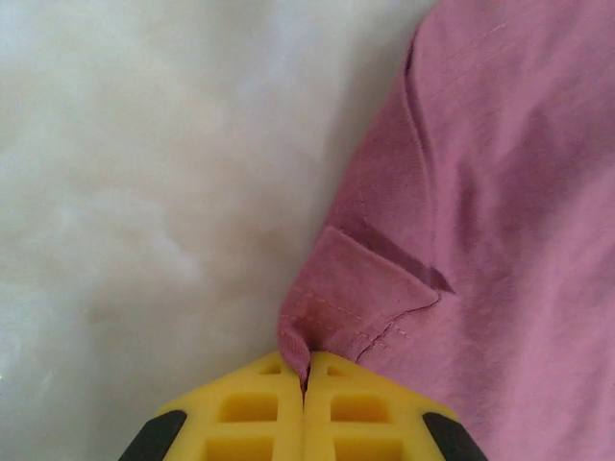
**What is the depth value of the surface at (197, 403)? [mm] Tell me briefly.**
Around 66 millimetres.

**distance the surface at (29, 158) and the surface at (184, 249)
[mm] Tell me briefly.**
About 35 millimetres.

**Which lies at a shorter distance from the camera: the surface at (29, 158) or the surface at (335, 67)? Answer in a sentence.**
Pretty sure it's the surface at (29, 158).

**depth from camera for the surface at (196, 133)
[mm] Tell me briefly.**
Roughly 85 millimetres.

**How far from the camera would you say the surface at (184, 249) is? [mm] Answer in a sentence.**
I'd estimate 86 millimetres.

